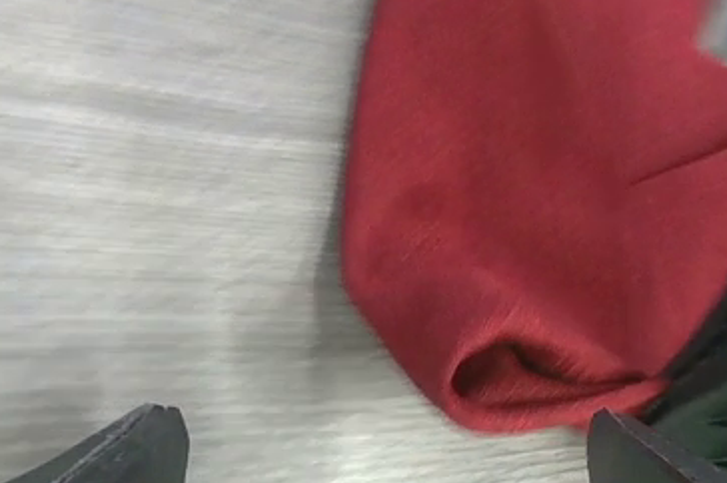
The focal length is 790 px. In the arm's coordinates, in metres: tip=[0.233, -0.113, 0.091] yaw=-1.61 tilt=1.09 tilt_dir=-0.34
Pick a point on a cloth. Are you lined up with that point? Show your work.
Cloth: at (558, 182)
Where the gripper would land, going straight down: (244, 436)
Error right in the image ≈ 0.110 m
Error up in the image ≈ 0.089 m
Image right, in the arm's axes = (cos(yaw), sin(yaw)) = (cos(-1.61), sin(-1.61)) = (-0.039, -0.999)
Image up, in the arm's axes = (-sin(yaw), cos(yaw)) = (0.999, -0.039)
Move = error right * image right + error up * image up = 0.110 * (-0.039, -0.999) + 0.089 * (0.999, -0.039) = (0.085, -0.113) m
Target = tip + move = (0.233, -0.113) + (0.085, -0.113) = (0.318, -0.226) m
Distance to move = sqrt(0.085^2 + (-0.113)^2) = 0.141 m
Lined up (within 0.02 m)? 0.141 >= 0.02, so no
